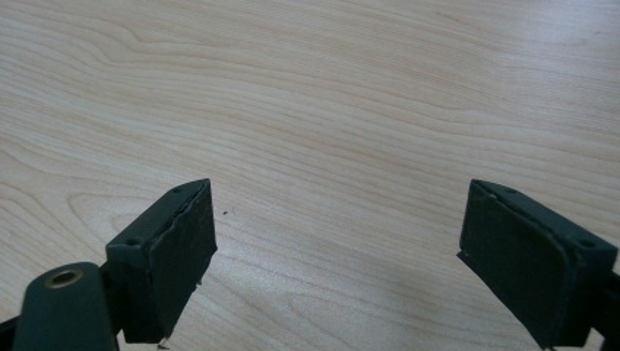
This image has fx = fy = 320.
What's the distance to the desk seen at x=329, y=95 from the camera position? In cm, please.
About 18.6 cm.
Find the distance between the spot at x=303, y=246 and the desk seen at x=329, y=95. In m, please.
The distance is about 0.093 m.
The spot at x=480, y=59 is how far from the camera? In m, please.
Estimated at 0.201 m.
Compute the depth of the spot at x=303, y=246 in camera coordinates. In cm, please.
Roughly 13.5 cm.
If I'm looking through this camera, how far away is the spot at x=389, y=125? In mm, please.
The camera is 172 mm from the spot at x=389, y=125.
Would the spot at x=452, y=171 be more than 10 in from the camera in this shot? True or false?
false
